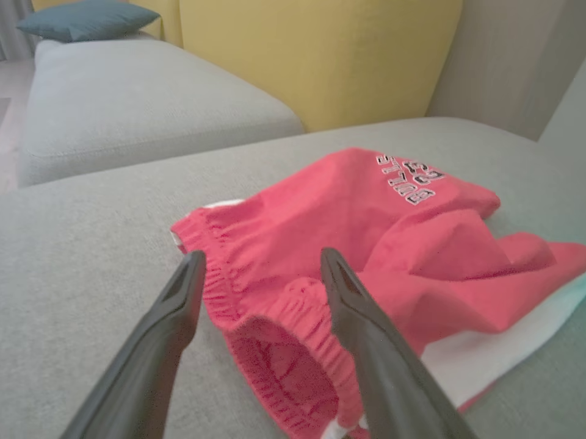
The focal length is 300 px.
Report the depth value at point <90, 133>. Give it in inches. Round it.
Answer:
Somewhere near 18 in.
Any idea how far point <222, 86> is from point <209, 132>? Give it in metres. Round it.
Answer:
Somewhere around 0.24 m.
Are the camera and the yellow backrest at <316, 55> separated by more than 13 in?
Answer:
Yes.
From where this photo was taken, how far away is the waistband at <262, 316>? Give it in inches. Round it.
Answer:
I'd say 5 in.
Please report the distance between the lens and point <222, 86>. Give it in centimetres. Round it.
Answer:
I'd say 72 cm.
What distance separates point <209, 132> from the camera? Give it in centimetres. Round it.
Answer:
The camera is 55 cm from point <209, 132>.
